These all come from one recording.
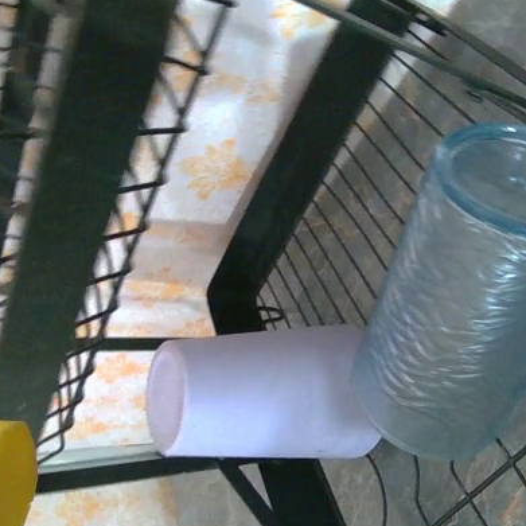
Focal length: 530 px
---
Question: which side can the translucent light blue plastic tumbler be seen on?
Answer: right

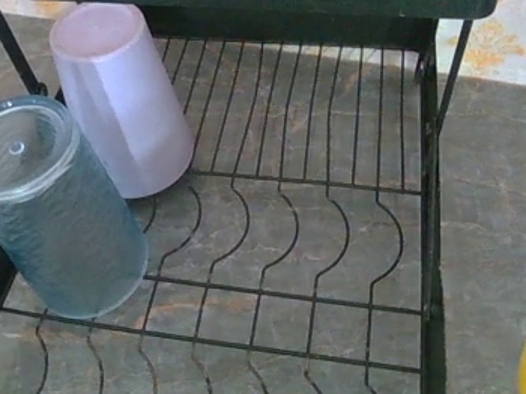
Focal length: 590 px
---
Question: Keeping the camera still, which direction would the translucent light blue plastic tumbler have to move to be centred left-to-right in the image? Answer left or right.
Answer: right

